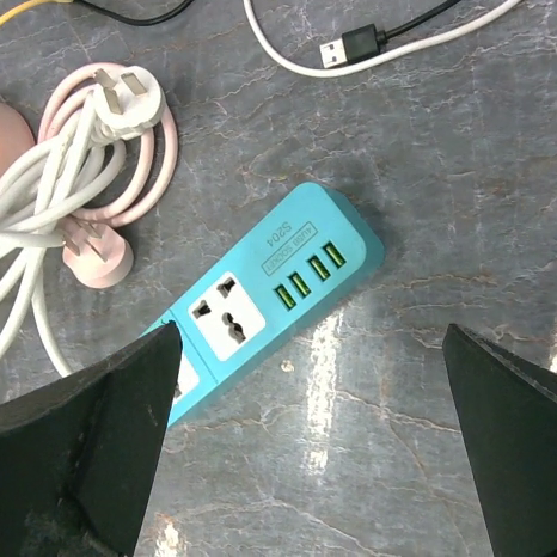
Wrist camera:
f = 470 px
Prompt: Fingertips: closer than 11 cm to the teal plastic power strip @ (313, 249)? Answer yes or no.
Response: Yes

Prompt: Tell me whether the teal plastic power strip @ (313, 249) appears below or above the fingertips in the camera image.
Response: Above

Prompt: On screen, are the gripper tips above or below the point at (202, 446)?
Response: Above

